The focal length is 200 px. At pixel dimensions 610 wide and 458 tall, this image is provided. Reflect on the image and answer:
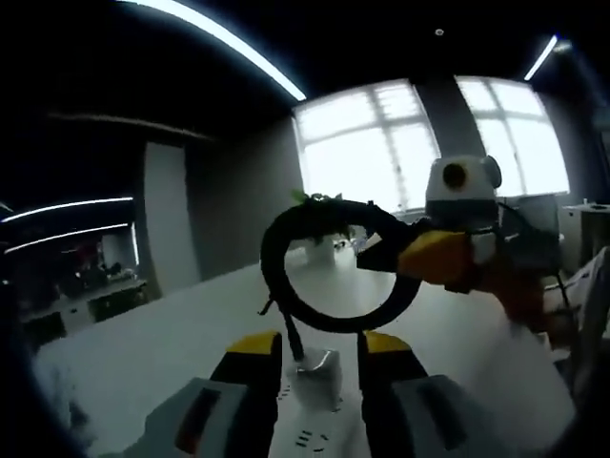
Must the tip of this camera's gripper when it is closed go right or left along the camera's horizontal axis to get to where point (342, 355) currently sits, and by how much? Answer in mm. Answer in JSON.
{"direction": "right", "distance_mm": 42}

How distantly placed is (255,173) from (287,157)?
1.754ft

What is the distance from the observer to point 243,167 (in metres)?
2.76

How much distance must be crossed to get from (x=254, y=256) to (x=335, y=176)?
161.1 centimetres

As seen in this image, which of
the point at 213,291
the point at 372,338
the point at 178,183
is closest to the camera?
the point at 372,338

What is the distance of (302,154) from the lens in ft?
7.97

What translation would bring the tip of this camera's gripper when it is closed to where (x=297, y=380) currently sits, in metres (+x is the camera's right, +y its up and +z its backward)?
(-0.011, -0.059, -0.008)

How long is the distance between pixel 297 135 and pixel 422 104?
66.46 inches

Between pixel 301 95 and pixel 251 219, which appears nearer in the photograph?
pixel 301 95

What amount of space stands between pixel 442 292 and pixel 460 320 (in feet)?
0.41

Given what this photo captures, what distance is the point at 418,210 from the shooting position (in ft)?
6.75

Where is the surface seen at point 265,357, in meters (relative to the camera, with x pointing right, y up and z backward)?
(-0.022, -0.052, -0.078)

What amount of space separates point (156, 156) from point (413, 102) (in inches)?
136.12

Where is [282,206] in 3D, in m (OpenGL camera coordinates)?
(-0.423, 0.462, -2.613)

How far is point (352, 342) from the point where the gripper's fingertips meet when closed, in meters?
0.20

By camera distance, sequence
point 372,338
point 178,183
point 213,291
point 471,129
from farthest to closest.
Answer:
point 178,183
point 471,129
point 213,291
point 372,338

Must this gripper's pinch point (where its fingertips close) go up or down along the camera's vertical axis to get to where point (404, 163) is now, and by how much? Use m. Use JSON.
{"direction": "up", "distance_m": 0.942}

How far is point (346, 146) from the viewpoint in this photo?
222.6 centimetres

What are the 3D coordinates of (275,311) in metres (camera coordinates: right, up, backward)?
(-0.094, -0.168, -0.462)

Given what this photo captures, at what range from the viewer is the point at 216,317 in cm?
46.3

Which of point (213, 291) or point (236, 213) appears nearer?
point (213, 291)

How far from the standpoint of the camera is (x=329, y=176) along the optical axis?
236.0cm

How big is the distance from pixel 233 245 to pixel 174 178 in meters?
1.41

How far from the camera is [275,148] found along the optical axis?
253.4 cm

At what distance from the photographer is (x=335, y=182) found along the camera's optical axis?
234.1 centimetres

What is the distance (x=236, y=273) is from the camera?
43.72 inches

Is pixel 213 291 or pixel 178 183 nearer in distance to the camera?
pixel 213 291
